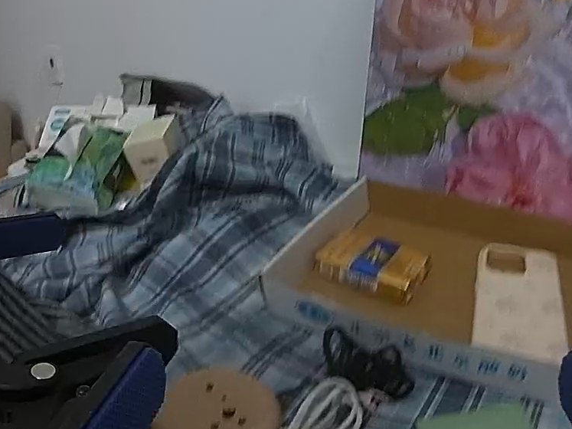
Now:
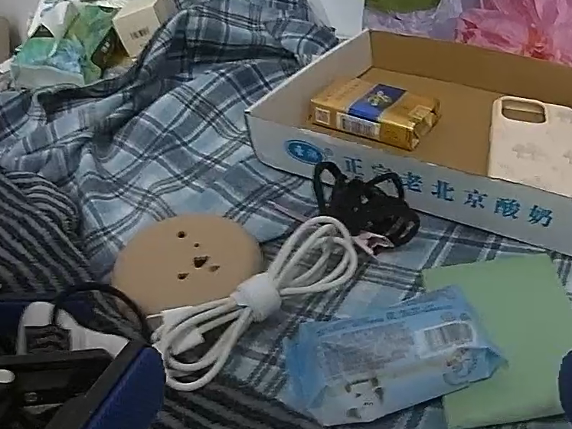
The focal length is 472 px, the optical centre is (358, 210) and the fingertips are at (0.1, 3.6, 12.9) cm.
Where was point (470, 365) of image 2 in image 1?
out of view
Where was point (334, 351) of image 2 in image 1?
out of view
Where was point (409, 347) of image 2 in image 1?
out of view
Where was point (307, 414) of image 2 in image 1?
out of view
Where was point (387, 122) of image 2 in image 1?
[384, 280]
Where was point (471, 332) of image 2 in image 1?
out of view
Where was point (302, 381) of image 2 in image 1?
out of view
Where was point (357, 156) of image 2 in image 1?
[360, 318]
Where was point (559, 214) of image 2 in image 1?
[532, 370]
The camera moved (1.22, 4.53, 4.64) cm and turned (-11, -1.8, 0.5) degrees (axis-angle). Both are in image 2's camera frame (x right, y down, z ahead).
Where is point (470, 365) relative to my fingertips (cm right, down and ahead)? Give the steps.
Same point in image 1: out of view, so can't triangulate
Estimated depth ≈ 16.9 cm
Right of the camera ≈ 4.3 cm
Down from the camera ≈ 5.9 cm
From the fingertips = (right, down, depth) − fingertips = (4.3, 5.9, 16.9) − (0.1, 3.6, 12.9) = (4.2, 2.3, 4.0) cm
Would closing now pinch that exact spot? no
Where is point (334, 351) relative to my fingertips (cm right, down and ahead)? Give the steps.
Same point in image 1: out of view, so can't triangulate
Estimated depth ≈ 17.2 cm
Right of the camera ≈ -0.9 cm
Down from the camera ≈ 5.3 cm
From the fingertips = (right, down, depth) − fingertips = (-0.9, 5.3, 17.2) − (0.1, 3.6, 12.9) = (-1.0, 1.7, 4.3) cm
Would closing now pinch that exact spot? no
